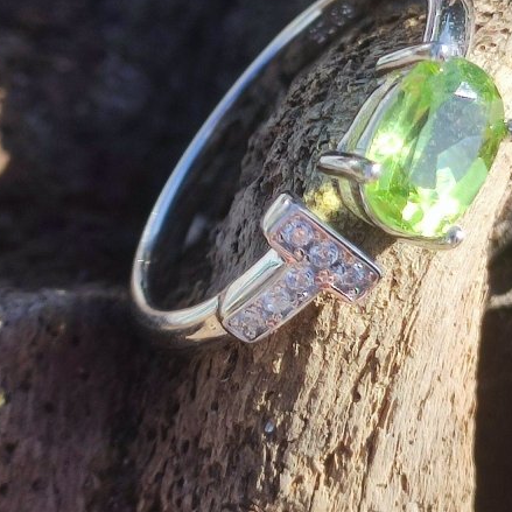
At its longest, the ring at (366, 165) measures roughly 0.02 m.
